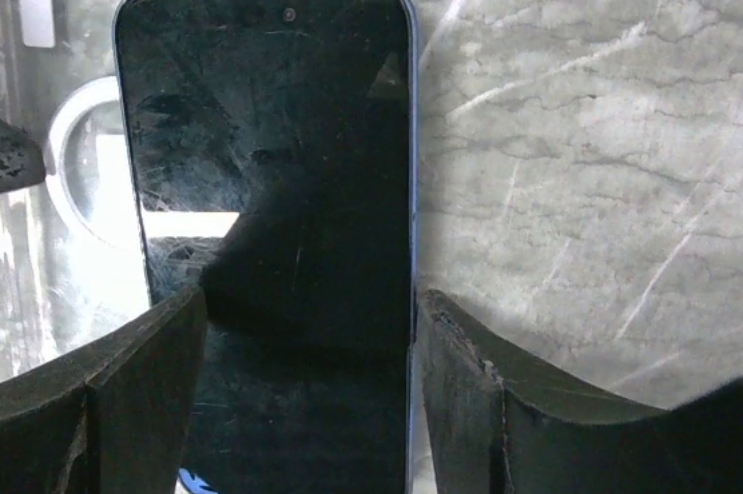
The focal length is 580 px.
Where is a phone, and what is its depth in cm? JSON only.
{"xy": [266, 63], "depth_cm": 14.0}
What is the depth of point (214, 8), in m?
0.138
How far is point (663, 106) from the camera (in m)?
0.131
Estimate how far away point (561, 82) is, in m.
0.135
